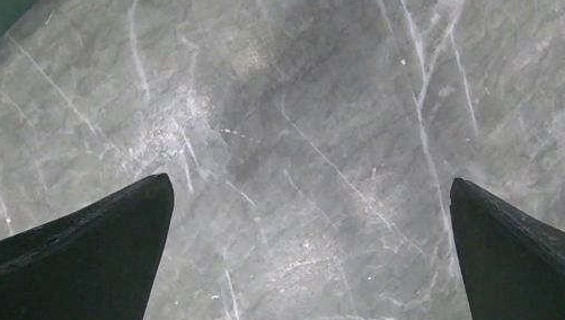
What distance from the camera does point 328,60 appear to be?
257 millimetres

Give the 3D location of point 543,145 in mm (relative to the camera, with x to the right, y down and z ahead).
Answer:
(150, -8, 267)

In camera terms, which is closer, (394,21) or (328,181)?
(394,21)

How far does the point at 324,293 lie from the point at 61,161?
0.162 m

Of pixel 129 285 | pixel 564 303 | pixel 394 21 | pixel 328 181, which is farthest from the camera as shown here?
pixel 328 181

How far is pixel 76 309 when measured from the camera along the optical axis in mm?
101

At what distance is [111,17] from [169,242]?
12.5cm

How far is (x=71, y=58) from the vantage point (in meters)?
0.258

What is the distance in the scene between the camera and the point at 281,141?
0.877ft

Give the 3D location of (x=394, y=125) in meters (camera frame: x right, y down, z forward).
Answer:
(0.062, -0.019, 0.265)

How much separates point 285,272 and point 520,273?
20.2cm

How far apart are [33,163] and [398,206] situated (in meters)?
0.200

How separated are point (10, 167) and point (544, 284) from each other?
0.268 meters

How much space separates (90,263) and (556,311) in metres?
0.089

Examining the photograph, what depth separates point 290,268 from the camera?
0.932 ft

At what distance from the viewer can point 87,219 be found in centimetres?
11.0

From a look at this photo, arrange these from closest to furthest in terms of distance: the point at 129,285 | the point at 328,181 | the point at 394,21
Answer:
the point at 129,285 → the point at 394,21 → the point at 328,181

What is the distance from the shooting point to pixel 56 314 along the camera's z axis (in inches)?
3.71

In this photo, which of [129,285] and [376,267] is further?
[376,267]

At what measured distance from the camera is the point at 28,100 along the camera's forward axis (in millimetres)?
264

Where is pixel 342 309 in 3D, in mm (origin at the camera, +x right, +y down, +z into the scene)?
(36, 88, 290)

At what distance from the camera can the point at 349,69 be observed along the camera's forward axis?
0.847 feet

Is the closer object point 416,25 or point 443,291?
point 416,25
